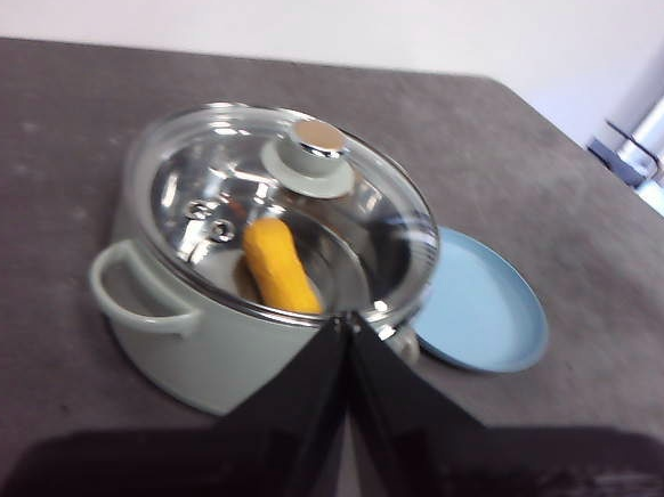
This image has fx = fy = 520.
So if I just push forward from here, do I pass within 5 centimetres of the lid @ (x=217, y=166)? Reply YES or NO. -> NO.
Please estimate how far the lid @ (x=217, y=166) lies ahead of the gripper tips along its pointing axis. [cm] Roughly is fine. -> The lid @ (x=217, y=166) is 31 centimetres ahead.
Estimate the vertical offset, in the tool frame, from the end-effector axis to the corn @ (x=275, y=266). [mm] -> The gripper should go 103 millimetres down.
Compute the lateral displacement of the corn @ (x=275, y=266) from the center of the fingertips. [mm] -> Probably 56 millimetres to the left.
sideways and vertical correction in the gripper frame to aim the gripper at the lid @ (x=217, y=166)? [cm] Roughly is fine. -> It's 11 centimetres to the left and 4 centimetres down.
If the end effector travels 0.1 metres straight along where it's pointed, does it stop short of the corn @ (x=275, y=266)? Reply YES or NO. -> YES.
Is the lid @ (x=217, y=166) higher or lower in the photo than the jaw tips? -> The lid @ (x=217, y=166) is higher in the photo.
